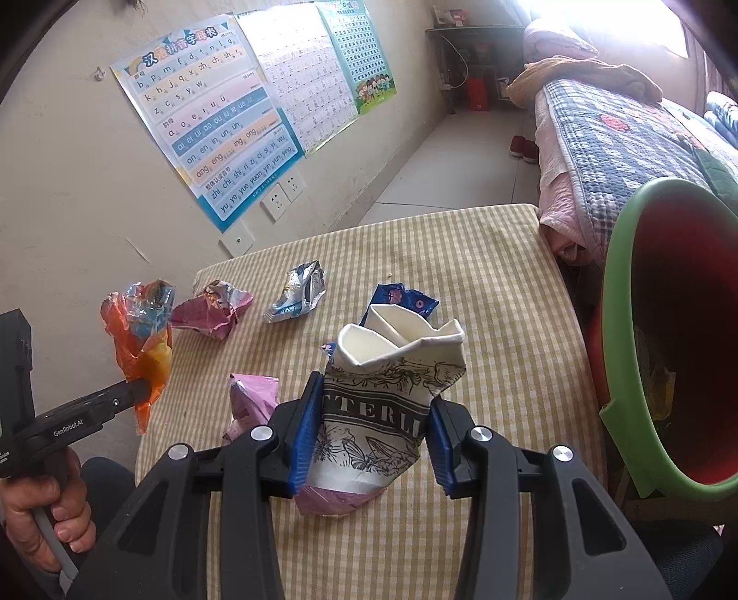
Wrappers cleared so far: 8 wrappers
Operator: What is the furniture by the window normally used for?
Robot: Sleeping on
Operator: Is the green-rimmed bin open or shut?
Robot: The green-rimmed bin is open.
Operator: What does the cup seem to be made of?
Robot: Paper
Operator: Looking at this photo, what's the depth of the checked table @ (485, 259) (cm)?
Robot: That's 29.1 cm.
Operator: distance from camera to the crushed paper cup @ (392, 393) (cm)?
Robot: It's about 9.6 cm away.
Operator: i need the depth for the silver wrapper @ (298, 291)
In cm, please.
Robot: Maybe 29.9 cm.
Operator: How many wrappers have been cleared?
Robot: 8 wrappers have been cleared so far.
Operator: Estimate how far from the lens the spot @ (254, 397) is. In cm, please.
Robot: Somewhere near 16.8 cm.
